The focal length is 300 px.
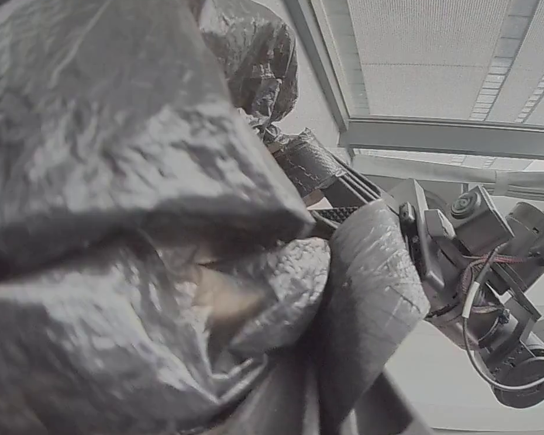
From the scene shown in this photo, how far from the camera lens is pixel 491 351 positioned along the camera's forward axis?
0.666 feet

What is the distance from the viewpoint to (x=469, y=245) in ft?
0.543

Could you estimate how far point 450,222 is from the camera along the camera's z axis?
0.173 metres

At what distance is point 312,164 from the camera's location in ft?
0.506

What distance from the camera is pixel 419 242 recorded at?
0.167 metres

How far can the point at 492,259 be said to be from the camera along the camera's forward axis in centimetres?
16.8

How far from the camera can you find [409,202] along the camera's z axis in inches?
7.58

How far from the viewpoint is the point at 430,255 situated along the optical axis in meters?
0.158

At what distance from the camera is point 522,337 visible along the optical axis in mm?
185
